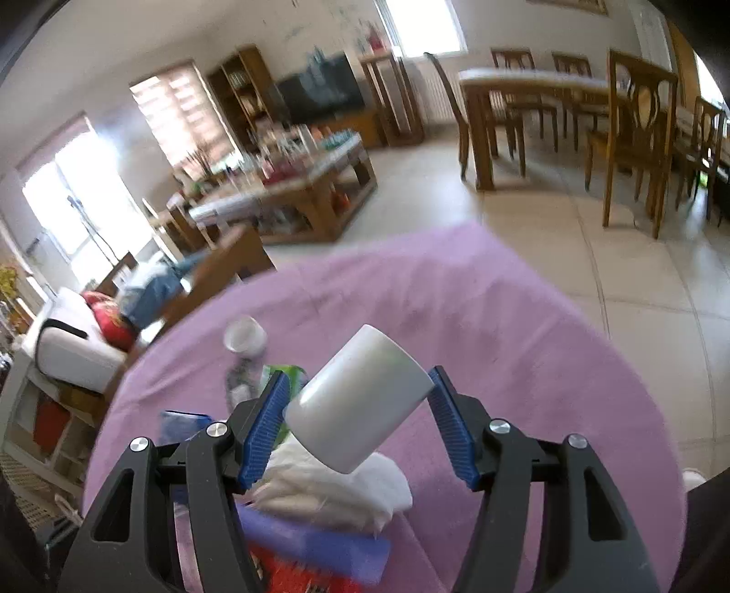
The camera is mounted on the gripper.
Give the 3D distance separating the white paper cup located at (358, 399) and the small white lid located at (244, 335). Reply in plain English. Approximately 0.184m.
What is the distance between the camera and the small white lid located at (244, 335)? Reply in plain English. It's 0.243m away.
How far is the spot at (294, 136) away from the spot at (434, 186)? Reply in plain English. I'd say 1.127m.
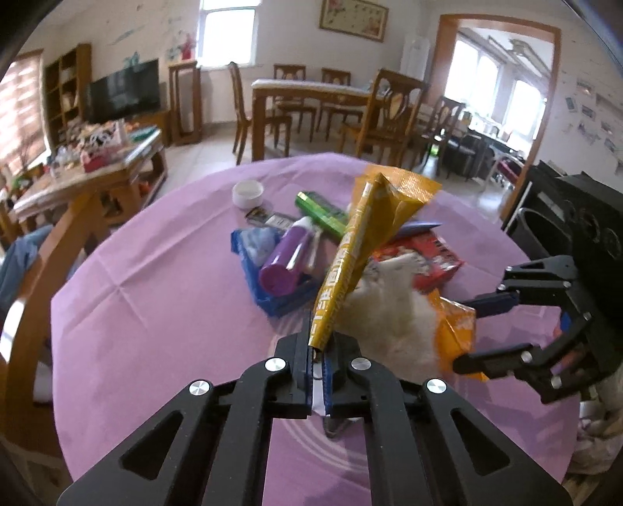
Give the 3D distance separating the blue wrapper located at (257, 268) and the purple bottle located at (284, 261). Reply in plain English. Approximately 0.026m.
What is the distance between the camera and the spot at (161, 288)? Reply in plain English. It's 0.187m away.
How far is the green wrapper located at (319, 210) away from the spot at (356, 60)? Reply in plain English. I'd say 3.570m.
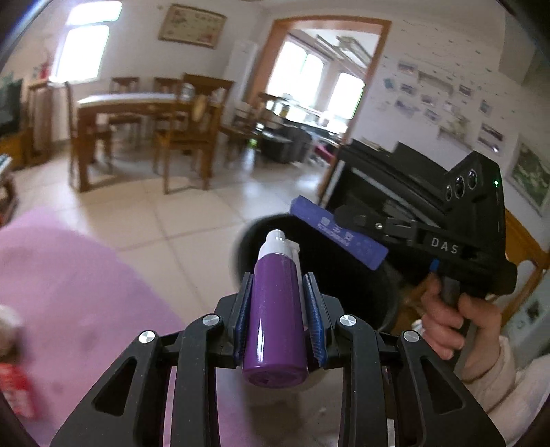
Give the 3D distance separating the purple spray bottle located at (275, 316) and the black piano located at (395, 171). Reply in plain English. Approximately 1.743m.
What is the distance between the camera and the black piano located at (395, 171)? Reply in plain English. It's 1.461m away.
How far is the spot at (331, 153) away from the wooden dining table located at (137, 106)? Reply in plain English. I'd say 2.297m.
